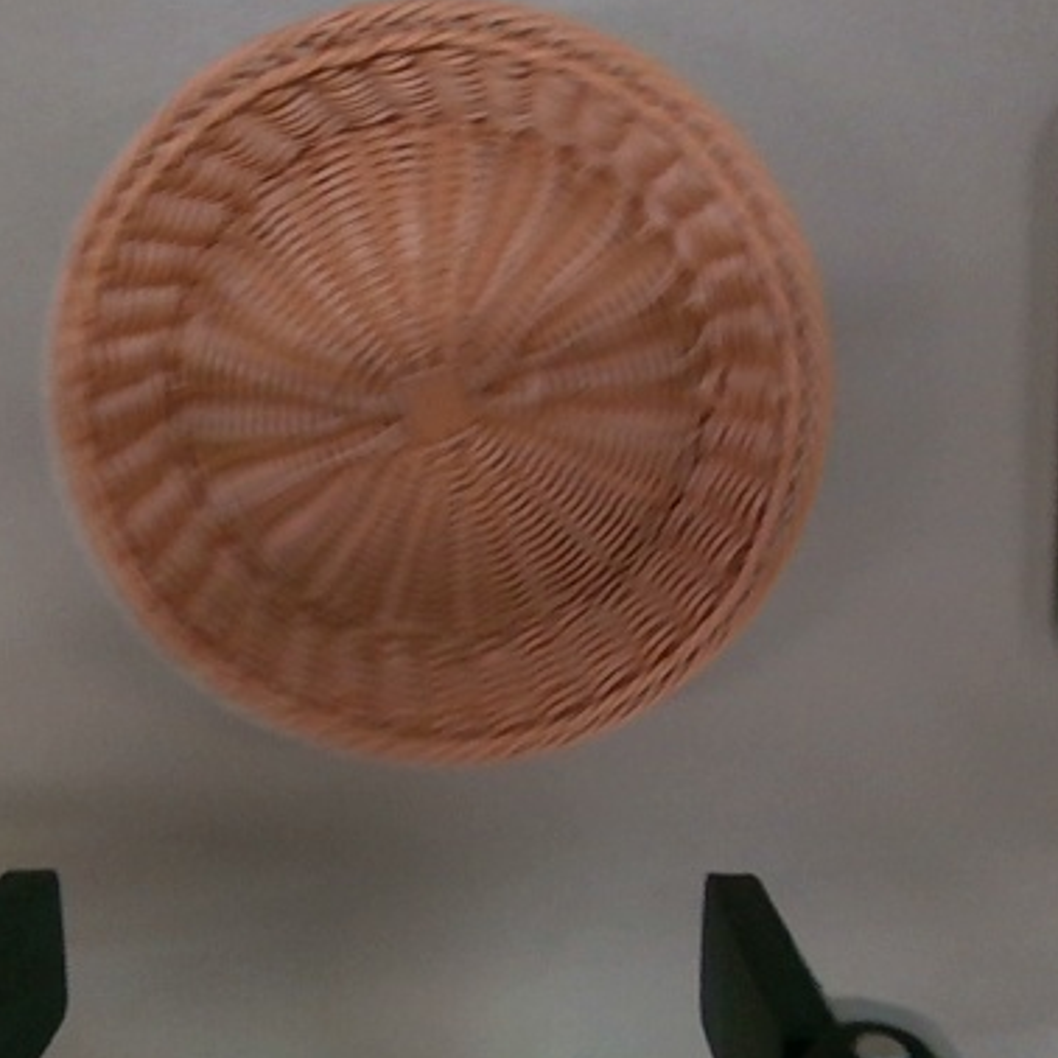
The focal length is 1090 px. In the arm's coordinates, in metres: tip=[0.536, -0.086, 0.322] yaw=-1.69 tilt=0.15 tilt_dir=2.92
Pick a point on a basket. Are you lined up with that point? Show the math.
Basket: pixel (440, 390)
Where the gripper would land: (449, 436)
Offset right in the image ≈ -0.003 m
Offset up in the image ≈ 0.020 m
Image right, in the arm's axes = (cos(yaw), sin(yaw)) = (cos(-1.69), sin(-1.69)) = (-0.119, -0.993)
Image up, in the arm's axes = (-sin(yaw), cos(yaw)) = (0.993, -0.119)
Move = offset right × image right + offset up × image up = -0.003 × (-0.119, -0.993) + 0.020 × (0.993, -0.119) = (0.020, 0.001) m
New position = tip + move = (0.536, -0.086) + (0.020, 0.001) = (0.556, -0.085) m
Distance to move = √(0.020² + 0.001²) = 0.02002 m
Lined up (within 0.02 m)? 0.02002 ≥ 0.02, so no
